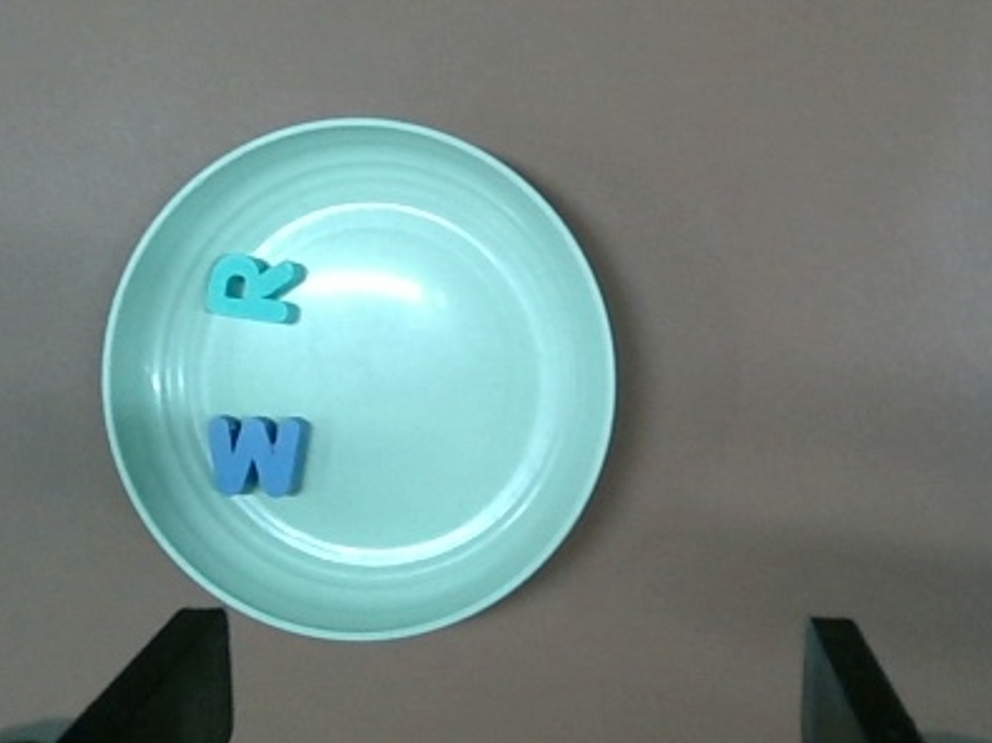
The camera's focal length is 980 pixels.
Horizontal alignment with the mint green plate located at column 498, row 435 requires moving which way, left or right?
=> left
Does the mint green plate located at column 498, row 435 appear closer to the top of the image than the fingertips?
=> yes
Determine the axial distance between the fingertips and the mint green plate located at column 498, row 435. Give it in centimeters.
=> 22.3
